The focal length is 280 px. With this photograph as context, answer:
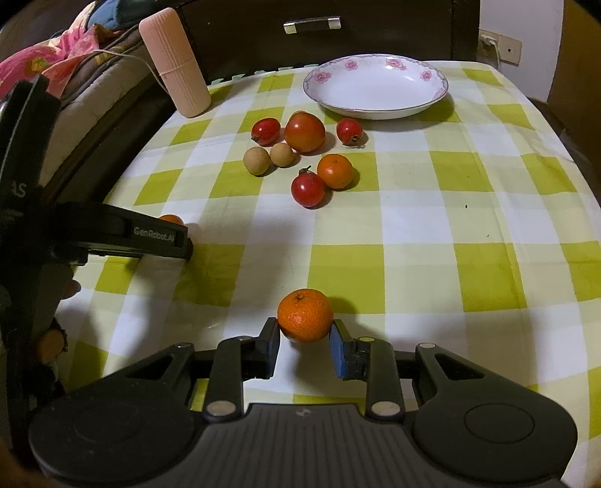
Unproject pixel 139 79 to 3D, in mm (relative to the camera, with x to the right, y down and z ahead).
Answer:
(-285, -322, 353)

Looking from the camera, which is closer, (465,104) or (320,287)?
(320,287)

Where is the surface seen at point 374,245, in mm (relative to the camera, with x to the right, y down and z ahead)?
(56, -13, 212)

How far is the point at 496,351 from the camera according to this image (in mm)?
151

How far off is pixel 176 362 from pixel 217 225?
191mm

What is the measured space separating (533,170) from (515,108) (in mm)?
130

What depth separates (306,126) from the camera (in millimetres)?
256

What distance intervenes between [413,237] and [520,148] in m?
0.19

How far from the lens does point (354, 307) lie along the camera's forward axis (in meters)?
0.19

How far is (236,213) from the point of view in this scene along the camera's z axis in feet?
0.84

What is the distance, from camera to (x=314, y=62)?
39.9cm

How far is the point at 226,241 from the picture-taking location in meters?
0.24

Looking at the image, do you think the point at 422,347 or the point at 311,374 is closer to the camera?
the point at 422,347

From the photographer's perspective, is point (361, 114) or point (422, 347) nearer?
point (422, 347)

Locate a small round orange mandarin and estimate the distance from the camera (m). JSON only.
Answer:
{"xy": [304, 315], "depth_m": 0.136}

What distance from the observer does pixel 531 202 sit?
196 millimetres

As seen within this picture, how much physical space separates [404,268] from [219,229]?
16.3 cm

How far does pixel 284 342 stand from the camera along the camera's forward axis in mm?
186
